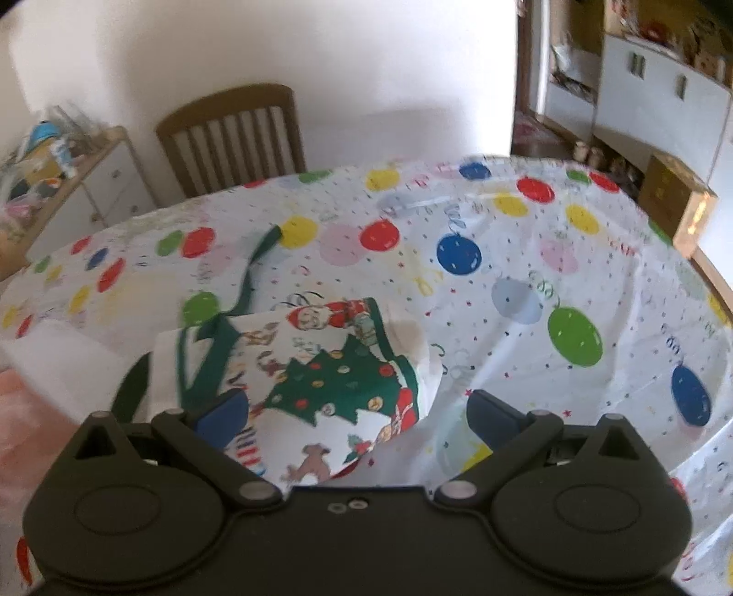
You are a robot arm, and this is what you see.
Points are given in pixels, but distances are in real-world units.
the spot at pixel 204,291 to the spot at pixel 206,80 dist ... 0.856 metres.
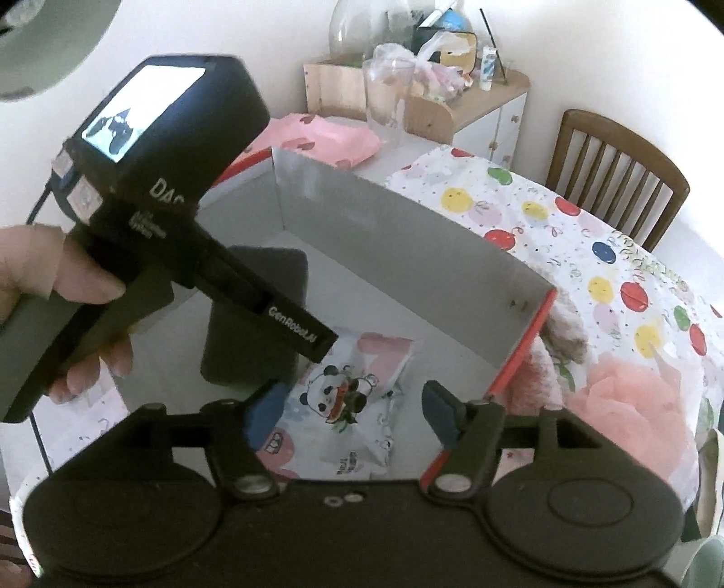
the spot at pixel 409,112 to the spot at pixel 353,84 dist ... 0.126 metres.
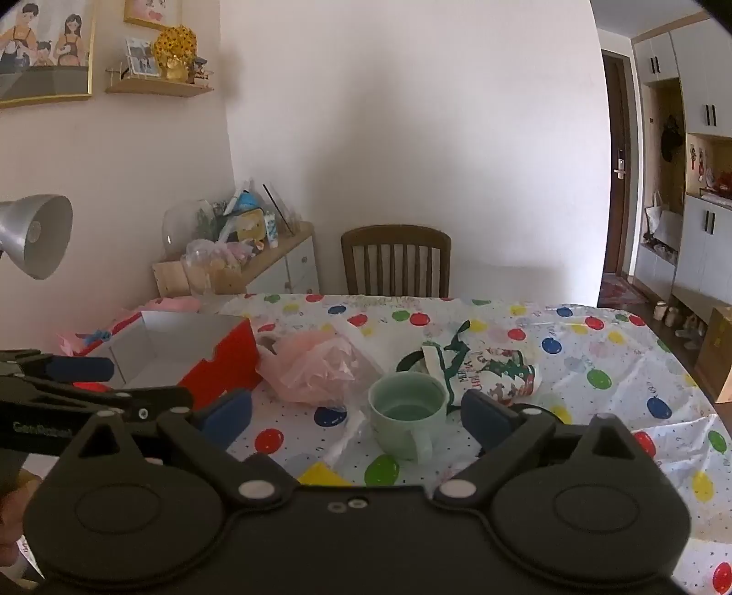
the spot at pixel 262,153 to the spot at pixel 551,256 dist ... 1.275 metres.
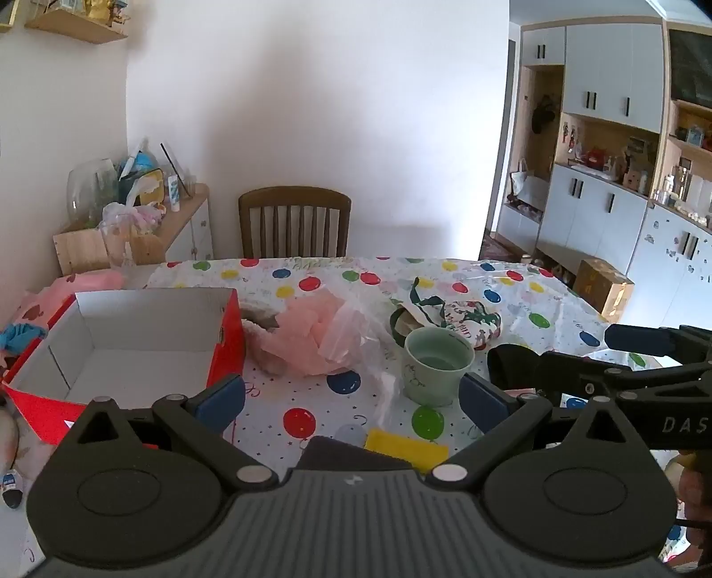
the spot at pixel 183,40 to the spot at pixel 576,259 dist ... 2.704 metres.
